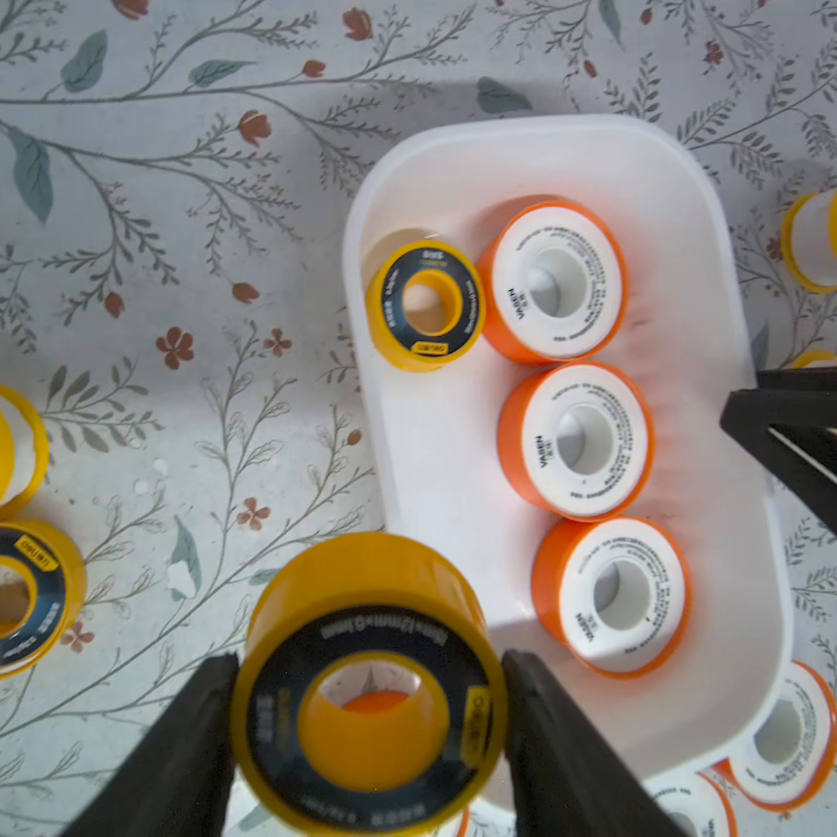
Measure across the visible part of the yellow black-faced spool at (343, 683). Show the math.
Actual size: about 4.6 cm
Endpoints: (236, 683), (505, 683)
Size in the image = 505 - 236 = 269 px
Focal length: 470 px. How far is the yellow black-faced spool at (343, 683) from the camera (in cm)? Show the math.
Distance = focal length * actual size / size in the image = 470 * 4.6 / 269 = 8.0 cm
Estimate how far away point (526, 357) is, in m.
0.230
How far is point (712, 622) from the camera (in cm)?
22.3
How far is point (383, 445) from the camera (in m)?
0.167
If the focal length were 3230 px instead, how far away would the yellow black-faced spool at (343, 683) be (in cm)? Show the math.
Distance = focal length * actual size / size in the image = 3230 * 4.6 / 269 = 55.2 cm
